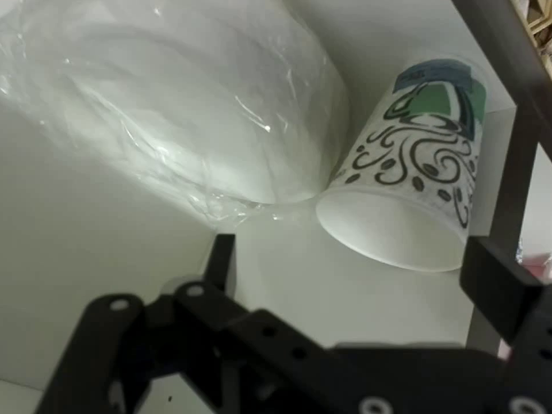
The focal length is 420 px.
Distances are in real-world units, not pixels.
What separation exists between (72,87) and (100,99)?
22 mm

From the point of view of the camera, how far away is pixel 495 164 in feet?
0.881

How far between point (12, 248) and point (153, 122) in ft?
0.563

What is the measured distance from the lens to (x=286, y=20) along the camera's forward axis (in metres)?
0.254

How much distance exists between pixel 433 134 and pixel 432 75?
5.0 centimetres

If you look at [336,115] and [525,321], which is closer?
[525,321]

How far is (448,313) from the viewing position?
0.876 ft

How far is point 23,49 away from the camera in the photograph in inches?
11.89

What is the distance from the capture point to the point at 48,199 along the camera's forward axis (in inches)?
15.15

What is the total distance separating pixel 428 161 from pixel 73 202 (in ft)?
1.065

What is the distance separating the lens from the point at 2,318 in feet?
1.218

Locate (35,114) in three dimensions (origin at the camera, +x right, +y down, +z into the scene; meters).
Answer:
(-0.210, -0.081, 0.365)

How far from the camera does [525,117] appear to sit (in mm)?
286

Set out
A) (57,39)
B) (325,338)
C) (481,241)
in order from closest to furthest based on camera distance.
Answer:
(481,241)
(57,39)
(325,338)

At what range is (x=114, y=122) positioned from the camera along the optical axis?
13.90 inches

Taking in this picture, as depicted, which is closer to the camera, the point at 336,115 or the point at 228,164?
the point at 336,115

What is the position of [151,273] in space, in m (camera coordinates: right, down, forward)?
(-0.129, 0.069, 0.436)

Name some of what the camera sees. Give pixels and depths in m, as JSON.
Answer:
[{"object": "top cabinet", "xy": [529, 83], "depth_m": 0.291}]
